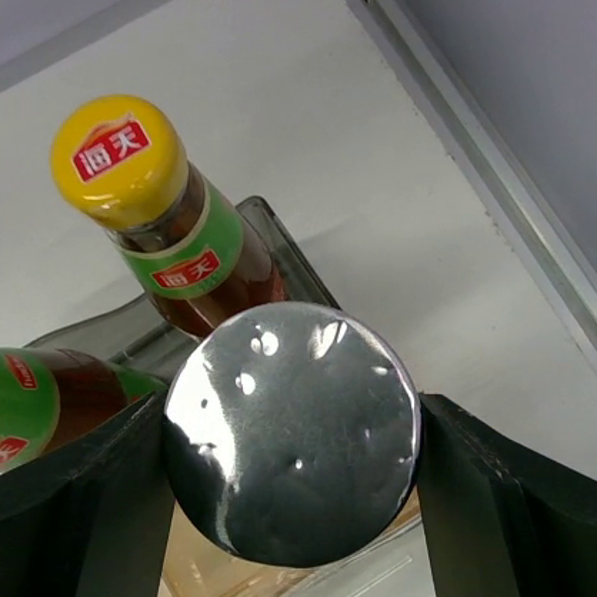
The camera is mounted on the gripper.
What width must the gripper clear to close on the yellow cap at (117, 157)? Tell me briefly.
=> That'd be about 3.3 centimeters.
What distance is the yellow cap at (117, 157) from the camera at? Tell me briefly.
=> I'd estimate 13.5 centimeters.
